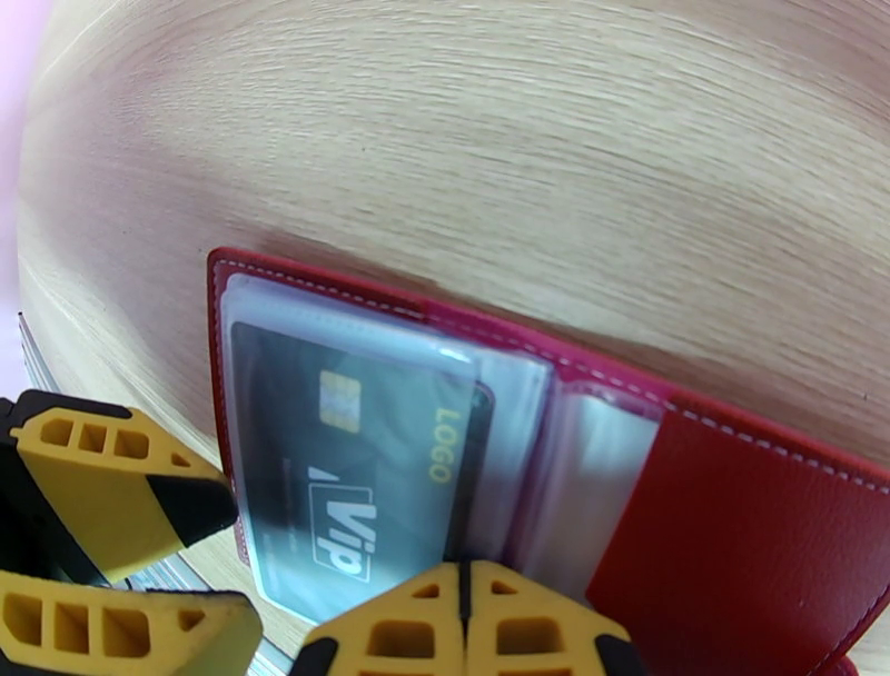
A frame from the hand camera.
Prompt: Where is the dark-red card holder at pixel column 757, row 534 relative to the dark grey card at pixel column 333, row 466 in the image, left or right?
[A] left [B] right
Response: [B]

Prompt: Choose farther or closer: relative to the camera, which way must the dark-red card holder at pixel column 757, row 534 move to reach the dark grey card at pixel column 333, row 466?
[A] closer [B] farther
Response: [B]

